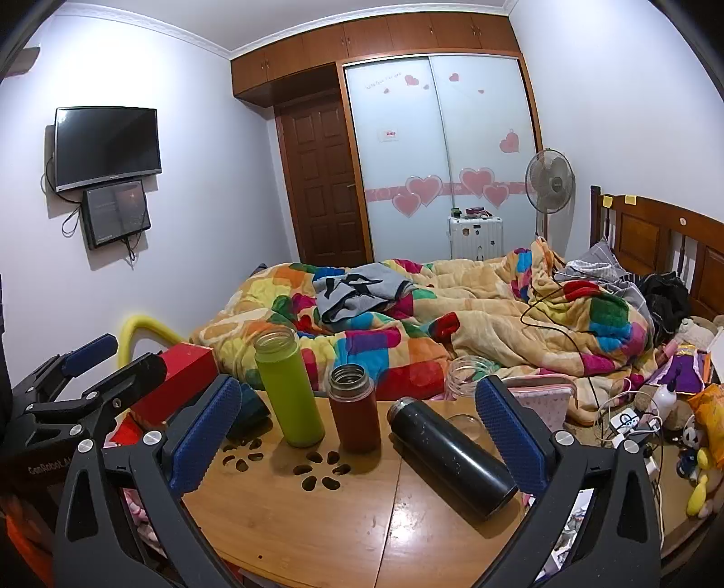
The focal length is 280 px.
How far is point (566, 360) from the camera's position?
21.75 inches

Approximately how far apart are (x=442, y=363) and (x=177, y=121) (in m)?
2.081

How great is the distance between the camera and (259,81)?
71.14 inches

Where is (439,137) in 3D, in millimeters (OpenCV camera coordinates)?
(649, -1255, 1825)

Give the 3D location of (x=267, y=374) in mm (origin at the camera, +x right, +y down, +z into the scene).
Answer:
(-110, 93, 333)

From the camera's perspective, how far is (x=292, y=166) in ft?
8.907

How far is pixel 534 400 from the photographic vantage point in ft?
1.479

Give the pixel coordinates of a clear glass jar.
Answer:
(466, 382)

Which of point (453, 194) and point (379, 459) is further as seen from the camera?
point (453, 194)

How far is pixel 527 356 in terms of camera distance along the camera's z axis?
0.602 meters

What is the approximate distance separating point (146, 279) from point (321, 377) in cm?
125.7

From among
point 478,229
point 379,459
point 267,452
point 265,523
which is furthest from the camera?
point 478,229

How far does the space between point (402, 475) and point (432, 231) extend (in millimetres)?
2060

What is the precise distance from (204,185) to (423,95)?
5.877 feet

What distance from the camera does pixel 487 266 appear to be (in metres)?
1.066

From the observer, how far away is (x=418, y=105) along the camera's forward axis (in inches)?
68.90

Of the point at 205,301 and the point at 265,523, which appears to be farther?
the point at 205,301

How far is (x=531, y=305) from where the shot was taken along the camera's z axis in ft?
2.503

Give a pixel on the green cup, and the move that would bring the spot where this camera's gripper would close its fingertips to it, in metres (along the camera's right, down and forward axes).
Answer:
[288,391], offset (-0.088, 0.081, 0.213)
